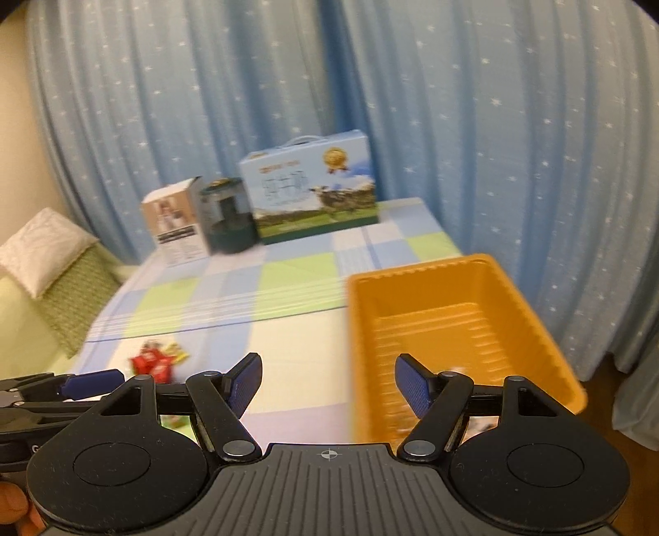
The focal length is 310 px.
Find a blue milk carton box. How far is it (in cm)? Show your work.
Location: (312, 185)
Edge pixels: (249, 197), (372, 172)
Apparent size = √((372 − 249)² + (197 − 172)²) = 126 px
True size ≈ 27.4 cm
Distance from the camera = focal length × true size ÷ apparent size = 310 × 27.4 ÷ 126 = 67.4 cm
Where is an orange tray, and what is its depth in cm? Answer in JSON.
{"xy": [458, 313], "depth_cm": 41.7}
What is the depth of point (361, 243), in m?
0.634
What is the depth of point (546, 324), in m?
1.006
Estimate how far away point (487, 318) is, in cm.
39.1
